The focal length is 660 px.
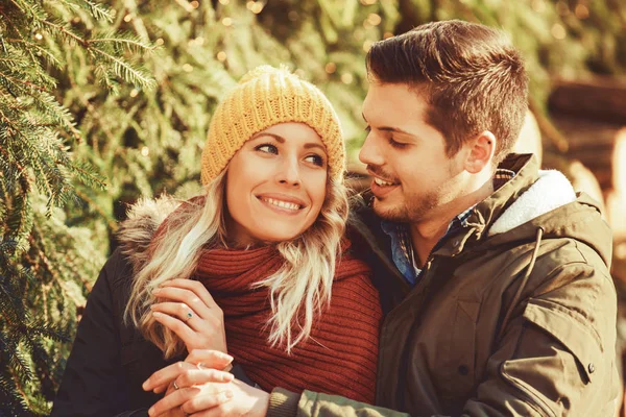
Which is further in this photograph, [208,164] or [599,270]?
[208,164]

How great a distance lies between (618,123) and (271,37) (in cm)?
424

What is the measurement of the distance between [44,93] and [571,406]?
81.1 inches

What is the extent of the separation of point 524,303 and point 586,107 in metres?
5.00

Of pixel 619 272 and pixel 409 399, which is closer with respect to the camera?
pixel 409 399

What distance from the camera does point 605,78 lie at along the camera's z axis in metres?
7.48

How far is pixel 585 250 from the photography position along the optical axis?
93.0 inches

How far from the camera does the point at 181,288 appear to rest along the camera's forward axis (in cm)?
246

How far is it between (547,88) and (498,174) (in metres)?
3.56

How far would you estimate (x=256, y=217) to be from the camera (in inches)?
103

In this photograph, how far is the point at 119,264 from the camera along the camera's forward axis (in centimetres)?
274

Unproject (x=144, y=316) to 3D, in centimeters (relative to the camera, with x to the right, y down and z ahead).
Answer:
(-65, 42, 256)

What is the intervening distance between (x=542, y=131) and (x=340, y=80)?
2.00 m

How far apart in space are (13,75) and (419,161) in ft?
5.01

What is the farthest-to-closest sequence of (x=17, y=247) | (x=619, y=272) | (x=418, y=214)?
(x=619, y=272), (x=418, y=214), (x=17, y=247)

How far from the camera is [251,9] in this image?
4.00 metres

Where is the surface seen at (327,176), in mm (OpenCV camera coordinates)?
(59, -134, 2789)

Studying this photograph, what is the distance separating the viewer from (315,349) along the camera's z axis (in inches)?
97.9

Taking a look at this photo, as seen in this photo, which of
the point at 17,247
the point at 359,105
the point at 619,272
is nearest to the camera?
the point at 17,247

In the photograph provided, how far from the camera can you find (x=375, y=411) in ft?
7.13

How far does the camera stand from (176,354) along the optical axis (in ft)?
8.42

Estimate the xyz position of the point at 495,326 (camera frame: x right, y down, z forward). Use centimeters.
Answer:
(63, 41, 229)

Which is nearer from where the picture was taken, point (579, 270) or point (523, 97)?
point (579, 270)
